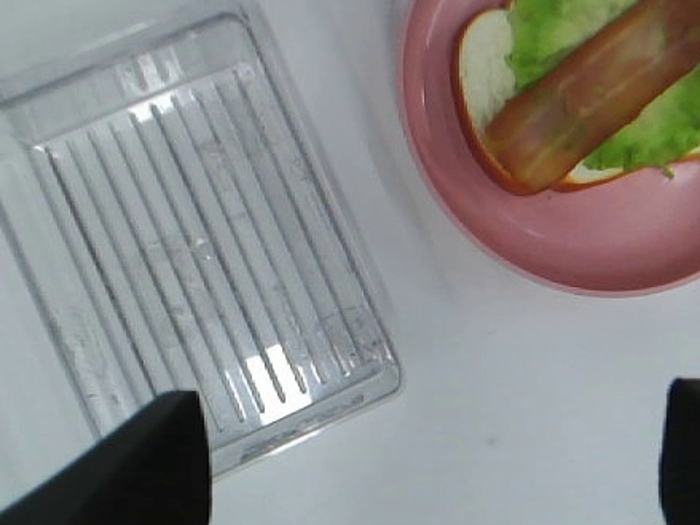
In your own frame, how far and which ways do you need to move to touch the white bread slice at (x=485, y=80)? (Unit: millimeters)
31 mm to the right, 5 mm up, 289 mm forward.

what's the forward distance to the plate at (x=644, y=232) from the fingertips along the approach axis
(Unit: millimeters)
283 mm.

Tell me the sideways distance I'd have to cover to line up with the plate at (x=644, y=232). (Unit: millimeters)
116 mm to the right.

